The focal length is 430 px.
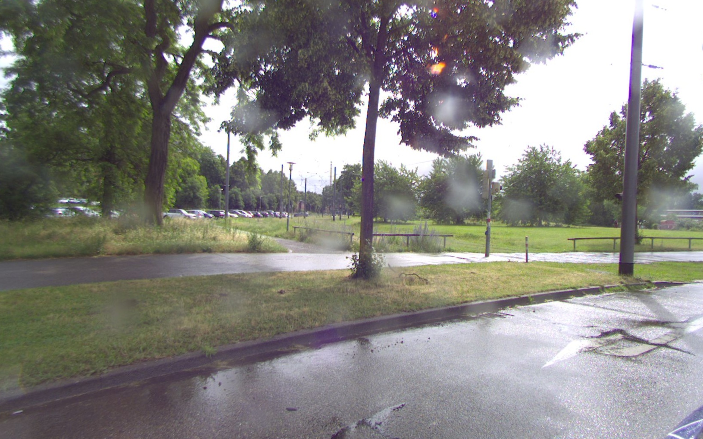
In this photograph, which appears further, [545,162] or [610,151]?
[545,162]

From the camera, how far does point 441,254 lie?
17.0m

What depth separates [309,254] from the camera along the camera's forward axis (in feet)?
47.0

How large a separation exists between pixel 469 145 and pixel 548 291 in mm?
3378

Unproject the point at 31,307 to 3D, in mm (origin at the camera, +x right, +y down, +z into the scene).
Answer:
(-4597, 1218, 5994)

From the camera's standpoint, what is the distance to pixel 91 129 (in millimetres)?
17578

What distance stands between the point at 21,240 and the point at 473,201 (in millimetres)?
50505

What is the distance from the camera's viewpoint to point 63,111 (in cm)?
1669

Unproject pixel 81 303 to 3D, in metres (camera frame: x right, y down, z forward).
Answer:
(-4.04, 1.22, 6.27)

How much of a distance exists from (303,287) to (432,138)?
421 centimetres

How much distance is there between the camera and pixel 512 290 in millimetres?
8408

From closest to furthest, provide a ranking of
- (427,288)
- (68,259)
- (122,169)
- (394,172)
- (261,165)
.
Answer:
(427,288) → (68,259) → (261,165) → (122,169) → (394,172)

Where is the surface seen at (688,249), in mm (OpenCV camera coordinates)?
(18002, 1549, 23411)

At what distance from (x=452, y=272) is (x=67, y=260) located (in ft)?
31.9

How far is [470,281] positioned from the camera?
950cm

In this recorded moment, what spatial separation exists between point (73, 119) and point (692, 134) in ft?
105

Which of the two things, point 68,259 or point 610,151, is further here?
point 610,151

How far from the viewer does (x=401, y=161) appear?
61.6 m

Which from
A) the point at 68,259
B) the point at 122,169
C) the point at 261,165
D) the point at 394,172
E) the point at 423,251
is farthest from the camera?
the point at 394,172

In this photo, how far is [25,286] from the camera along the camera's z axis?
7.47 m

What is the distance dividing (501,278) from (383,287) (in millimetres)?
3541

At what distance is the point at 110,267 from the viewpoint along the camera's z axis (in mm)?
9664

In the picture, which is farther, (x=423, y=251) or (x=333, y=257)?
(x=423, y=251)
